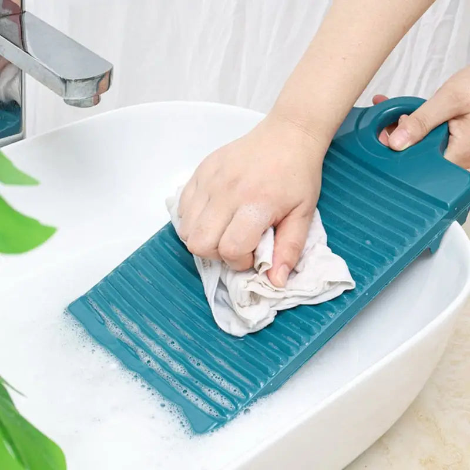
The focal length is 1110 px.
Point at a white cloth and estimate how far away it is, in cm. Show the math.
Pixel: (254, 284)
Opposite edges: (203, 284), (349, 275)
Size in the image = sqrt((349 - 203)**2 + (284 - 275)**2) = 146 px
Real size ~ 13.5 cm
Distance from the camera = focal length * real size / size in the image = 1110 * 13.5 / 146 = 102.6 cm
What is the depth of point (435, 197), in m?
1.044
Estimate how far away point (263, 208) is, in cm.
101.0
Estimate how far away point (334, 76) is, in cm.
104.1
